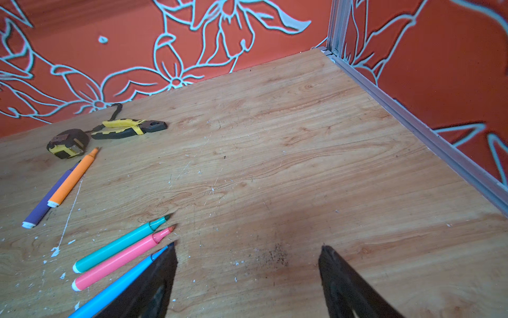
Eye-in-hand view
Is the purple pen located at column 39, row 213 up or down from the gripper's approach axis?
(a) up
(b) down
(b)
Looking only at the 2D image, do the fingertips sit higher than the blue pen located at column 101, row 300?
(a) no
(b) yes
(b)
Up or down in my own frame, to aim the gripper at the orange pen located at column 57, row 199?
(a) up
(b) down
(b)
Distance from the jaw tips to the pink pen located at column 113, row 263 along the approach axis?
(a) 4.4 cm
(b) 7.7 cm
(b)
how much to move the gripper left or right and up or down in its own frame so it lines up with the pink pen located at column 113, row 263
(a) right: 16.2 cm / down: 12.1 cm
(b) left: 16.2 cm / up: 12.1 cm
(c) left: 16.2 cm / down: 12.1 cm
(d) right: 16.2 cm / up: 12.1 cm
(c)
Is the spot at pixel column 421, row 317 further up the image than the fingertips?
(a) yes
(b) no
(b)
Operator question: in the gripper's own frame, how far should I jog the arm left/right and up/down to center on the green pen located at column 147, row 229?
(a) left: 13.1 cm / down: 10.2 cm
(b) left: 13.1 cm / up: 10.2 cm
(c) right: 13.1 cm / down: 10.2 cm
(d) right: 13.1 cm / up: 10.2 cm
(a)
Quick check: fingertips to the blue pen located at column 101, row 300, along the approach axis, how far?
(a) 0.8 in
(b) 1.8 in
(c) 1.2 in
(b)
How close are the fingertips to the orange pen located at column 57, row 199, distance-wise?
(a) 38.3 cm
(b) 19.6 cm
(a)
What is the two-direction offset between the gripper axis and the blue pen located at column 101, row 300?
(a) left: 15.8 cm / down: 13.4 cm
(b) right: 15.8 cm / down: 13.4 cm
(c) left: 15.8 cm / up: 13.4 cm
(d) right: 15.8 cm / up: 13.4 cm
(a)
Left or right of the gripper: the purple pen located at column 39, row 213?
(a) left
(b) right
(a)
